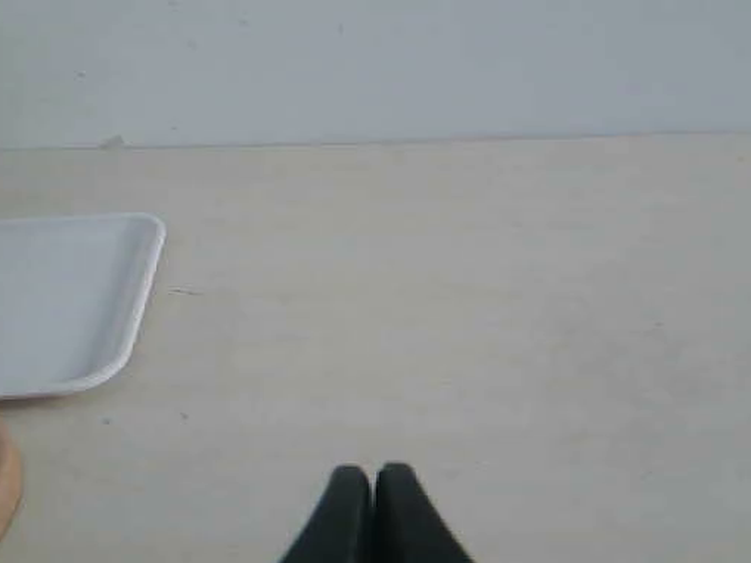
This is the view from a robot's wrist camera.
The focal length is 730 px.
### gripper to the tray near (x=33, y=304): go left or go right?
To center on the tray near (x=33, y=304), the arm must translate left.

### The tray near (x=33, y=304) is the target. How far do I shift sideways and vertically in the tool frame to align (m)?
Aligning the claw with the tray near (x=33, y=304) in the gripper frame takes 0.219 meters left and 0.082 meters down.

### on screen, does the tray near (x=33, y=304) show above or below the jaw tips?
In the picture, the tray near (x=33, y=304) is above the jaw tips.

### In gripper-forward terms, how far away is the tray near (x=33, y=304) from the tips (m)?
Depth-wise, along the approach, the tray near (x=33, y=304) lies in front of the fingers by 0.349 meters.

